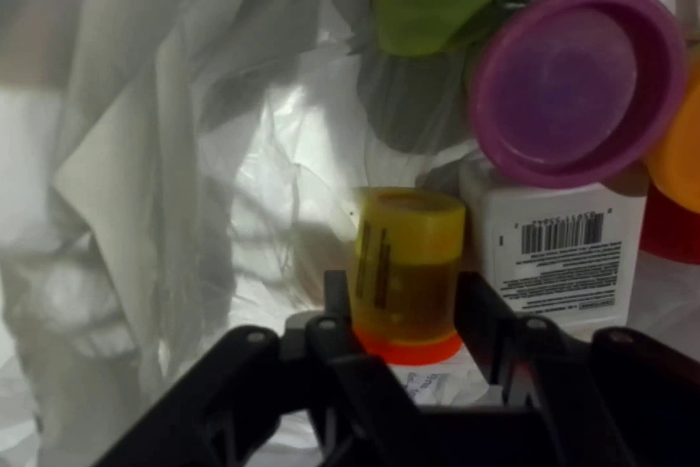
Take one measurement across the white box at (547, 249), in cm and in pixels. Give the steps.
Real span ≈ 6.1 cm
Endpoints: (473, 232), (634, 270)
Span in the image = sqrt((634 - 473)^2 + (270 - 232)^2) = 165 px
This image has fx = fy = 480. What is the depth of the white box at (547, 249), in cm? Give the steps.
Distance from the camera = focal length * real span / span in the image = 480 * 6.1 / 165 = 17.7 cm
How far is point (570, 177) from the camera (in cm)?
13.2
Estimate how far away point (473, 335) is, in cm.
15.2
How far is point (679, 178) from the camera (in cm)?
13.1
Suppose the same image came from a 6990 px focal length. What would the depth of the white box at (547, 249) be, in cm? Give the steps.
Distance from the camera = focal length * real span / span in the image = 6990 * 6.1 / 165 = 258.4 cm
